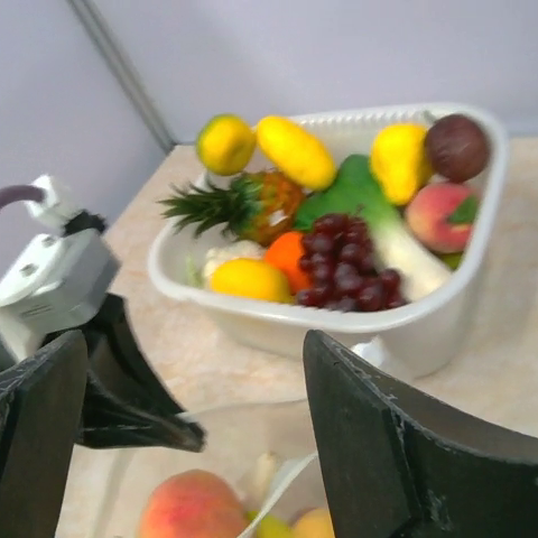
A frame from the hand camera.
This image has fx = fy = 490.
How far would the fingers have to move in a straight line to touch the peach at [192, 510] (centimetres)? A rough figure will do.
19 centimetres

